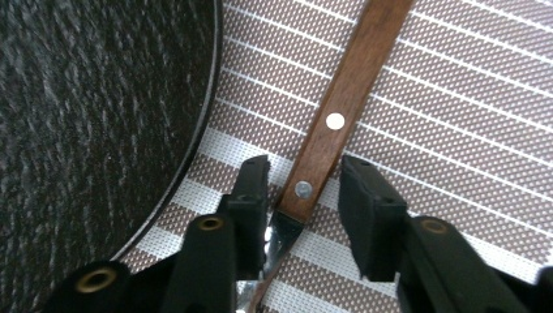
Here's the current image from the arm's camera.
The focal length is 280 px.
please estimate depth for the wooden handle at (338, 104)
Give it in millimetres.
108 mm
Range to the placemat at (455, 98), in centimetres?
12 cm
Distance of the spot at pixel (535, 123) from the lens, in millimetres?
115 mm
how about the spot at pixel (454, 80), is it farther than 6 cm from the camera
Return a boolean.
true
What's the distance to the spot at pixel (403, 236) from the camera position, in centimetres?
7 cm
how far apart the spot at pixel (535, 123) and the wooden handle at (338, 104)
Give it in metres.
0.08 m
